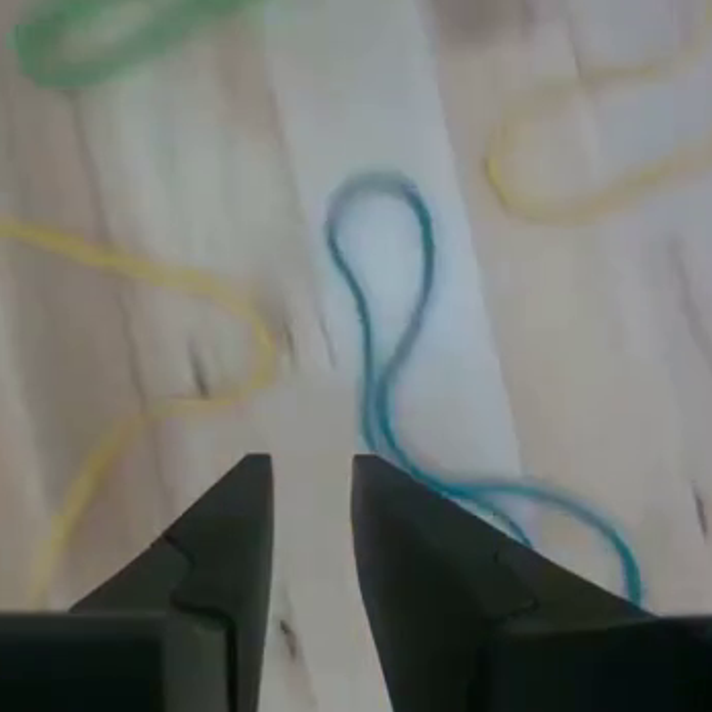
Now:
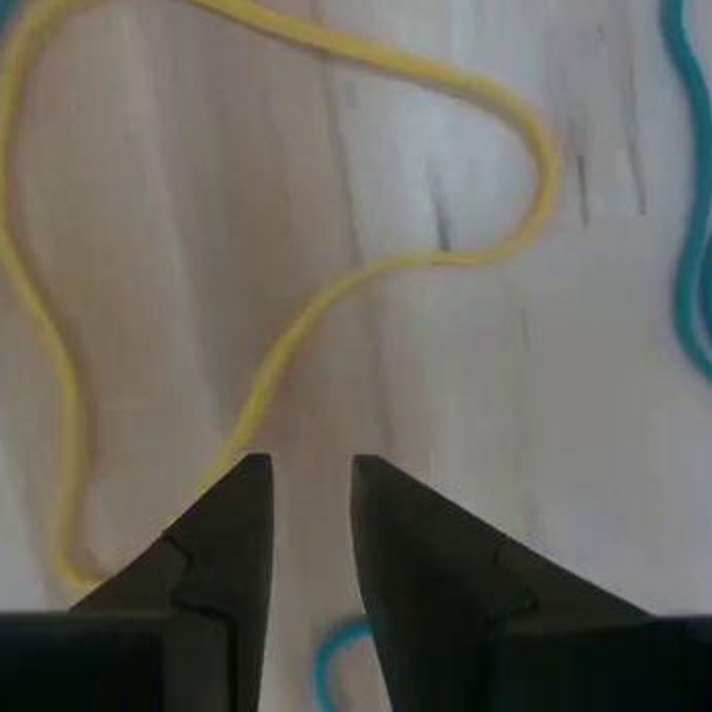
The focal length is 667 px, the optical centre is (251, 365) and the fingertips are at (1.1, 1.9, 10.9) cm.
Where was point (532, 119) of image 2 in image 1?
[254, 313]
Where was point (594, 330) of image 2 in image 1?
[309, 444]
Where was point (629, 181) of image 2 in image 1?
[323, 347]
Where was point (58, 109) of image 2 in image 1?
out of view
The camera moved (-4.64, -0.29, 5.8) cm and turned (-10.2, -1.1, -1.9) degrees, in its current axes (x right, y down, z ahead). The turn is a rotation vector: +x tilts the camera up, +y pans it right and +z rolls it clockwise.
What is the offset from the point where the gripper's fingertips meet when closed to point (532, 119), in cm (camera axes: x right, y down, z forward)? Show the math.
Same point in image 1: (254, 313)
Lens distortion: small
Corrected for the turn = (254, 313) rotated by (10.2, 1.1, 1.9) degrees = (271, 191)
Shift in x = 271 - 532 = -261 px
Pixels from centre = 271 - 251 = 20 px
Depth = (focal length * move right - pixels from centre * move ahead) / shift = (667 * (-4.64) - 20 * 5.8) / (-261) = (-3094.88 - 116) / (-261) = -3210.88 / (-261) = 12.3 cm
Right of the camera = (x - centre x) * depth / focal length = (532 - 251) * 12.3 / 667 = 5.2 cm
Down from the camera = (y - centre y) * depth / focal length = (119 - 365) * 12.3 / 667 = -4.5 cm
From the fingertips = (right, down, depth) - fingertips = (5.2, -4.5, 12.3) - (1.1, 1.9, 10.9) = (4.1, -6.4, 1.4) cm
Would the fingertips close on that exact spot? no
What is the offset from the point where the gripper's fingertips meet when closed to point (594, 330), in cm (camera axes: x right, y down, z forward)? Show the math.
Same point in image 1: (309, 444)
Lens distortion: small
Corrected for the turn = (309, 444) rotated by (10.2, 1.1, 1.9) degrees = (321, 327)
Shift in x = 321 - 594 = -273 px
Pixels from centre = 321 - 251 = 70 px
Depth = (focal length * move right - pixels from centre * move ahead) / shift = (667 * (-4.64) - 70 * 5.8) / (-273) = (-3094.88 - 406) / (-273) = -3500.88 / (-273) = 12.8 cm
Right of the camera = (x - centre x) * depth / focal length = (594 - 251) * 12.8 / 667 = 6.6 cm
Down from the camera = (y - centre y) * depth / focal length = (330 - 365) * 12.8 / 667 = -0.7 cm
From the fingertips = (right, down, depth) - fingertips = (6.6, -0.7, 12.8) - (1.1, 1.9, 10.9) = (5.5, -2.6, 1.9) cm
Would the fingertips close on that exact spot? no
